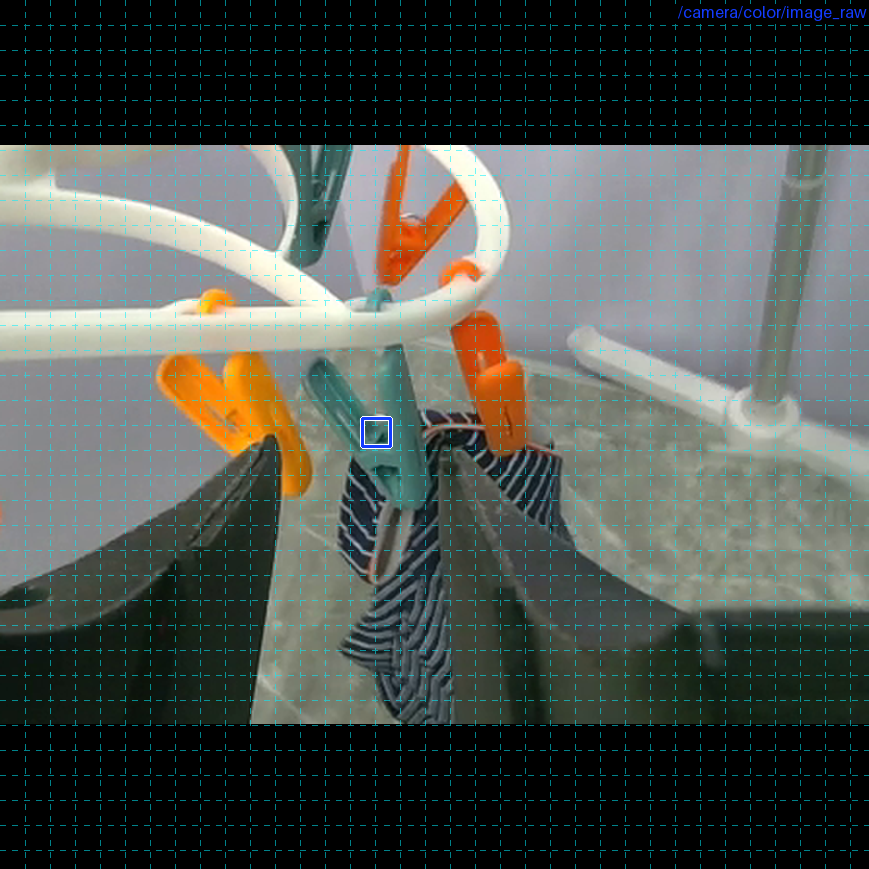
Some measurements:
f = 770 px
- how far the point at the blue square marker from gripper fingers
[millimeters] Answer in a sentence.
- Right now, the point at the blue square marker is 91 millimeters from the gripper tips.
